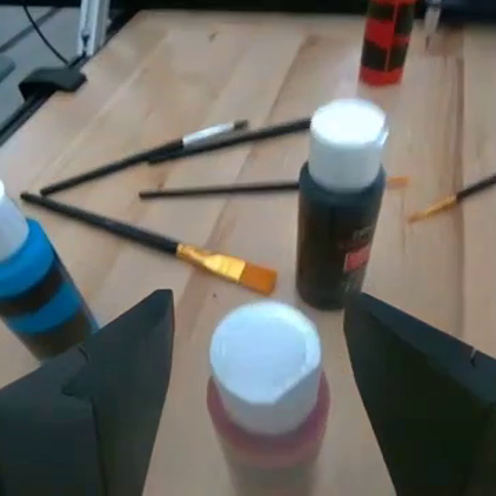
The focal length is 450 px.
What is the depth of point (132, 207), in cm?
28.9
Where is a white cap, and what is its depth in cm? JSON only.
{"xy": [266, 342], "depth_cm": 10.7}
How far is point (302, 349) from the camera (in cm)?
10.5
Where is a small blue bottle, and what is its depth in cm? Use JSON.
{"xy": [10, 266], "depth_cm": 16.3}
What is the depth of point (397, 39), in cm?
32.1
